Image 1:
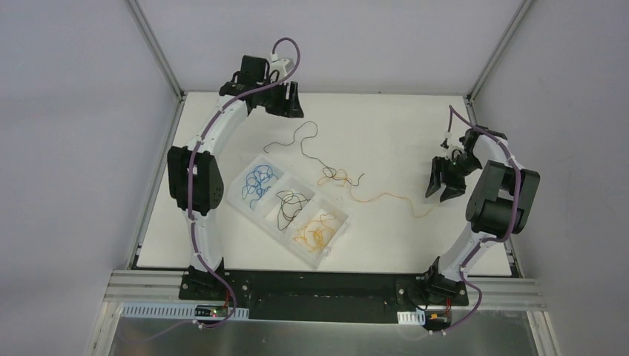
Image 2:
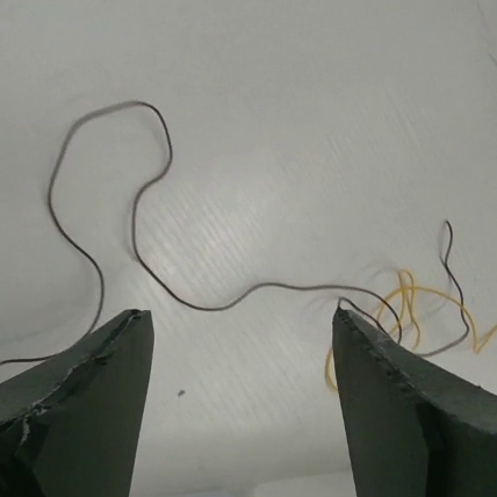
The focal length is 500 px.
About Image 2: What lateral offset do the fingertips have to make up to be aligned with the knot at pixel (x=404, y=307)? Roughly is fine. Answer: I'd say 12 centimetres right.
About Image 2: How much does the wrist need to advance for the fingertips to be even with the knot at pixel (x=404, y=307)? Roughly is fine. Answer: Close to 15 centimetres.
